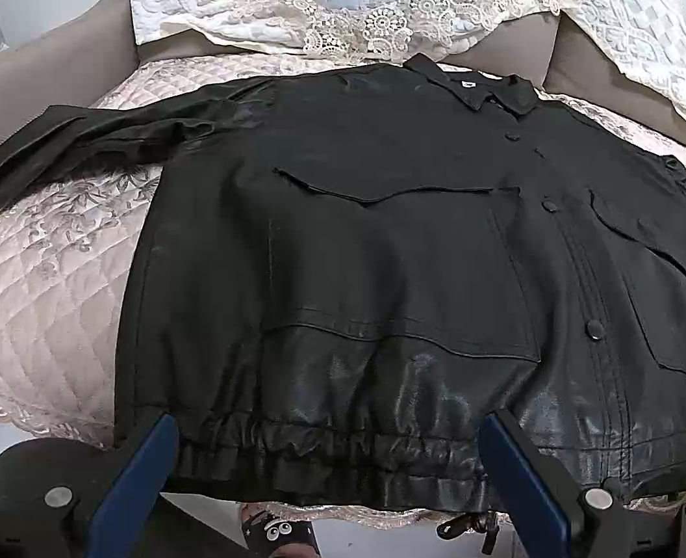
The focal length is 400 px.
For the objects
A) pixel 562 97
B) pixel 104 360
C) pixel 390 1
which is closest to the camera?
pixel 104 360

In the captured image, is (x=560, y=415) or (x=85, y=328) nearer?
(x=560, y=415)

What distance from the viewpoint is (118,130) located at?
0.270 metres

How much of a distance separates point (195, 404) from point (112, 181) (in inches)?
9.21

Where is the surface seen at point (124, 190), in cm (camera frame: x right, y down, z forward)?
(-17.8, -7.5, 28.7)

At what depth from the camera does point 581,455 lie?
0.530 feet

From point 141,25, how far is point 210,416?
0.662 metres

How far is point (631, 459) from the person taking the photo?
0.162 metres

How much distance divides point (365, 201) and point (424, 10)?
1.379ft

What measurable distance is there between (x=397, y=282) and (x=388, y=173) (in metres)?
0.112

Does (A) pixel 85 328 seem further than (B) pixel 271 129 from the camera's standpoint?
No

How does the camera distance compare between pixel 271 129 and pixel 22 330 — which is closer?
pixel 22 330

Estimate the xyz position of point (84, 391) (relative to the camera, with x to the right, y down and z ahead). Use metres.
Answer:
(-0.155, 0.066, 0.197)

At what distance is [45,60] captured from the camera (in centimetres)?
36.5

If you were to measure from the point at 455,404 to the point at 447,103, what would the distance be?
1.191 ft

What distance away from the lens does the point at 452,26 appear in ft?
1.614

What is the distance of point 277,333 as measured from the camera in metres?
0.183

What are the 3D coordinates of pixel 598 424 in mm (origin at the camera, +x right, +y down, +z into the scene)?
(138, 75, 171)

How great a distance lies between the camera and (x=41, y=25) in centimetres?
64.0

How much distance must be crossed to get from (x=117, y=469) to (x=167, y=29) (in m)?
0.668

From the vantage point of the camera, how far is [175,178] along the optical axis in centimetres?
24.2

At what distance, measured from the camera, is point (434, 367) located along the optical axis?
0.590 ft

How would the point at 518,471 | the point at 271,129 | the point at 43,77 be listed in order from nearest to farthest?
the point at 518,471 < the point at 271,129 < the point at 43,77
